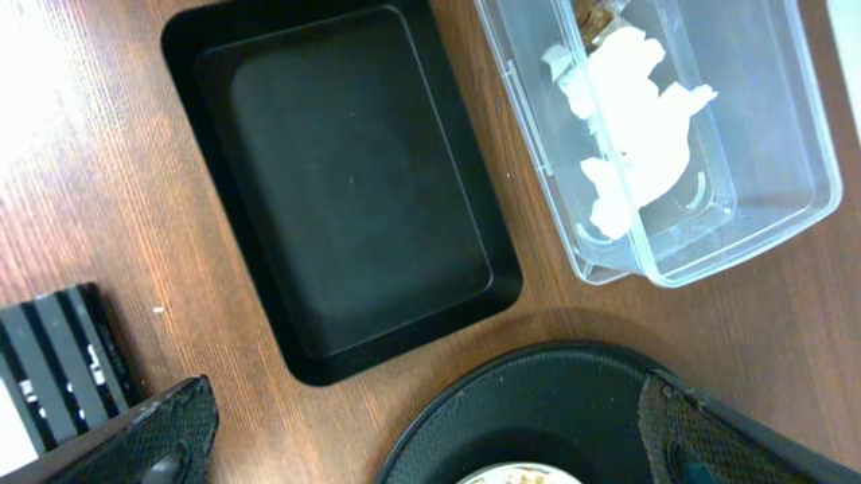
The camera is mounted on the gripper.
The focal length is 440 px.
(1) What is the depth value of the flat black rectangular tray at (x=349, y=188)? Use millimeters. Number only.
Solution: 347
(2) Measure the sideways offset of the flat black rectangular tray at (x=349, y=188) from the jaws. Use millimeters. Number only. Positive means right.
Solution: -65
